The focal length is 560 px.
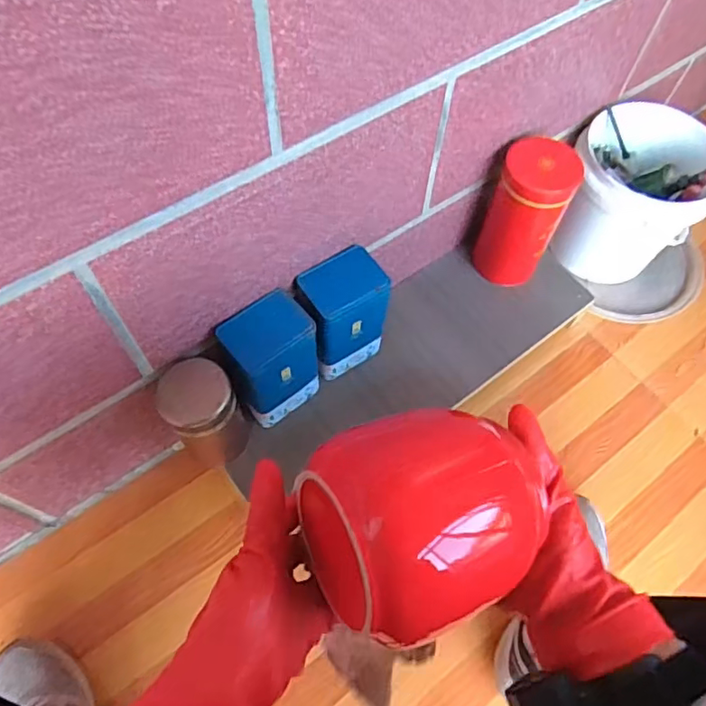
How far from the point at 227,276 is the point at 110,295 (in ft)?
0.419

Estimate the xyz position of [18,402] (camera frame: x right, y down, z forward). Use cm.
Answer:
(-32.2, 4.7, 54.1)

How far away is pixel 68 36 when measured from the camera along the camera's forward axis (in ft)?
1.072

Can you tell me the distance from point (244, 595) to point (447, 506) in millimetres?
121

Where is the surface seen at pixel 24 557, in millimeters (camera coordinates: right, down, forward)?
(-428, 267, 732)

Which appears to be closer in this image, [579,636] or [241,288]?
[579,636]

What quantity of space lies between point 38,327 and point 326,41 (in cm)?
33.3

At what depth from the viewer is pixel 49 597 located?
716 millimetres

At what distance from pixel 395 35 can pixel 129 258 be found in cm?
30.2

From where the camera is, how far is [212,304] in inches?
24.02

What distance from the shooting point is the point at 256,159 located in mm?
493

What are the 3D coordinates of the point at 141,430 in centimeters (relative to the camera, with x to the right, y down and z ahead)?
(-26.8, 9.8, 71.1)

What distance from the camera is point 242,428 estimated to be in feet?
2.427

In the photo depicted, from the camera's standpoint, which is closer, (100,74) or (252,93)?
(100,74)

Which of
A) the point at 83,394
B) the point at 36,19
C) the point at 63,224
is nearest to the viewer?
the point at 36,19

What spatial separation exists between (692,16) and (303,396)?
2.717ft

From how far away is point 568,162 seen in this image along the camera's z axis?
74.4 cm

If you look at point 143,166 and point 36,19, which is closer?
point 36,19

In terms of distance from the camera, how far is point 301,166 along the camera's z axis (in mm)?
534

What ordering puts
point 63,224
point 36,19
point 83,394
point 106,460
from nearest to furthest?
point 36,19 < point 63,224 < point 83,394 < point 106,460

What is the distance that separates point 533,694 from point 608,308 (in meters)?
0.798

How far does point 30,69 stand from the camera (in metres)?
0.327

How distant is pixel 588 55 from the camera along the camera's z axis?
2.396 ft
